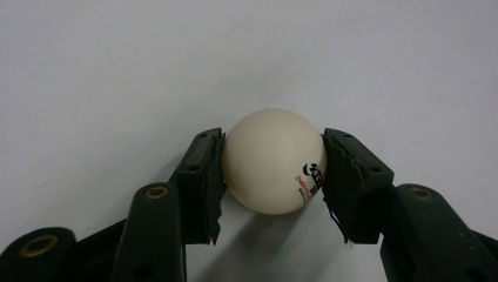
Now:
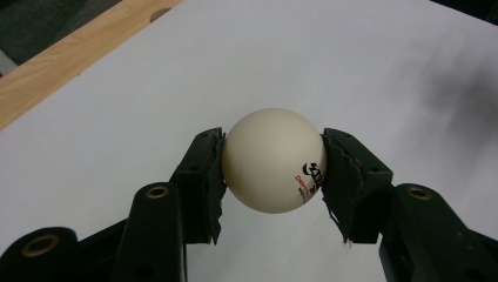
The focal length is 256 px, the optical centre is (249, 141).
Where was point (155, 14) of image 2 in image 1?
out of view
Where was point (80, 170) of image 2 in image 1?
out of view
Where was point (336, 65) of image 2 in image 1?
[444, 37]
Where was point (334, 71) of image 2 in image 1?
[440, 48]
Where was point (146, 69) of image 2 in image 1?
[64, 10]
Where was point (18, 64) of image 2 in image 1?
out of view
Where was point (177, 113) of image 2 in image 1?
[107, 107]
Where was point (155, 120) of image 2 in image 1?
[55, 118]
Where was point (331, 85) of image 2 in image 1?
[437, 77]
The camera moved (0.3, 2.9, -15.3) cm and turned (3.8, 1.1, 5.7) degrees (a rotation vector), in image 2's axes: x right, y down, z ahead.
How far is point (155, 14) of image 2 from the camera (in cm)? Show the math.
In image 1: out of view, so can't triangulate
Depth: about 38.3 cm
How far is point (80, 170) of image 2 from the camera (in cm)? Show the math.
In image 1: out of view, so can't triangulate
Depth: about 24.7 cm
